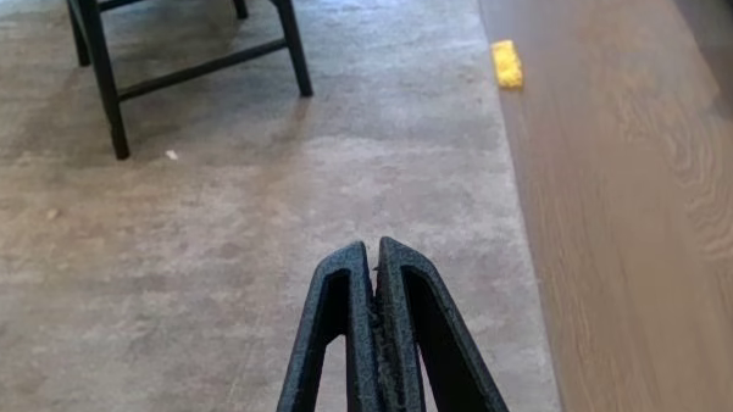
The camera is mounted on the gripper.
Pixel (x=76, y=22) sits one hundred seventy-six centimetres from the camera.
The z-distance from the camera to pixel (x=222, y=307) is one hundred twenty-five centimetres.
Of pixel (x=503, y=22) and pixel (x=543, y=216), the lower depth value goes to pixel (x=543, y=216).
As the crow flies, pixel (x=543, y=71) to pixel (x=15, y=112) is one hundred eleven centimetres.
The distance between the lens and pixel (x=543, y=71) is one hundred seventy centimetres.
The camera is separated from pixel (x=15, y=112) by one hundred sixty-eight centimetres.
